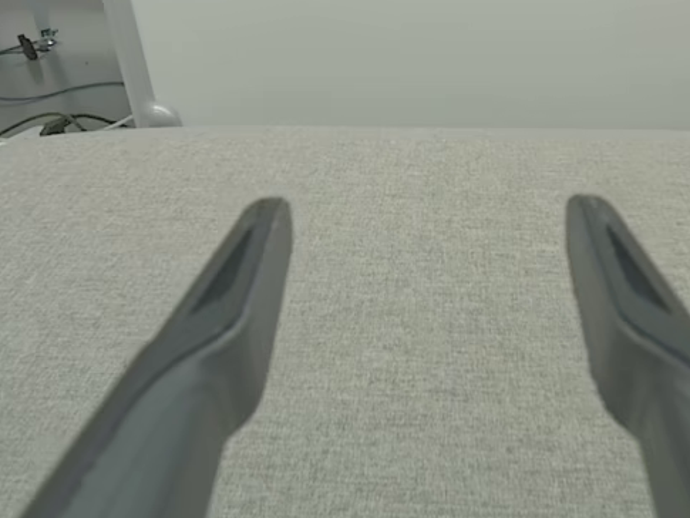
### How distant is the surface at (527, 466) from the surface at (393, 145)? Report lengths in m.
approximately 0.211 m

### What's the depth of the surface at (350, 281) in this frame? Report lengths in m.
approximately 0.282 m

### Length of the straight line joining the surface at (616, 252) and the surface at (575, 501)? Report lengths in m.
approximately 0.138 m

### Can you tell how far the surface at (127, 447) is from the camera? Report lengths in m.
approximately 0.070 m

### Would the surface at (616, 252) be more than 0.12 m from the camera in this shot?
no

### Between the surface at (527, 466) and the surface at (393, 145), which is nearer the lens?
the surface at (527, 466)

